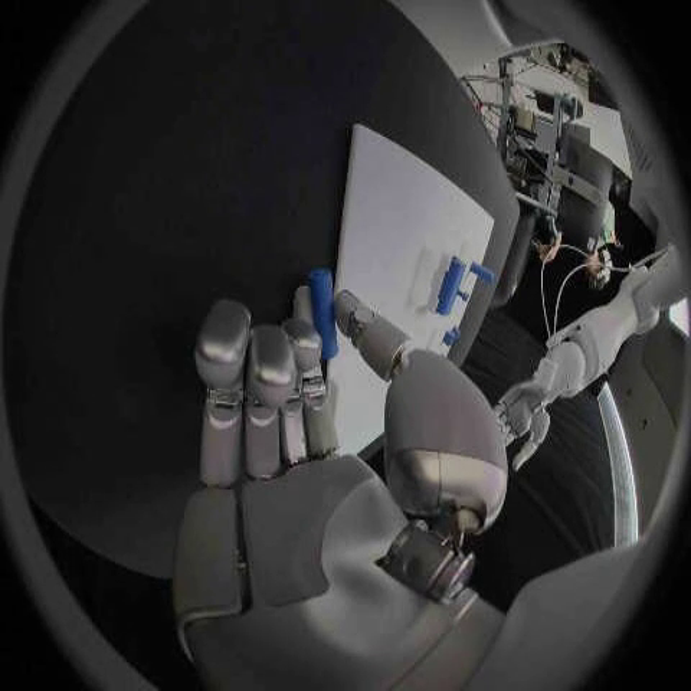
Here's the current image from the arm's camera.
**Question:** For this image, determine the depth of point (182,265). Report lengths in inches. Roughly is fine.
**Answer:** 3 inches

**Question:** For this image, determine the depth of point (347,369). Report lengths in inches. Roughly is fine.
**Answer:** 8 inches

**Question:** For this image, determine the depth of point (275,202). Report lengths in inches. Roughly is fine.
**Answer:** 4 inches

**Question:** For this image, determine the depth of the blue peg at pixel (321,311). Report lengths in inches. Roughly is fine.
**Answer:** 5 inches

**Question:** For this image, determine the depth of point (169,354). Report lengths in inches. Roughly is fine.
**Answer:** 4 inches

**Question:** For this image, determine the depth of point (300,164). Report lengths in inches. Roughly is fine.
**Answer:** 4 inches

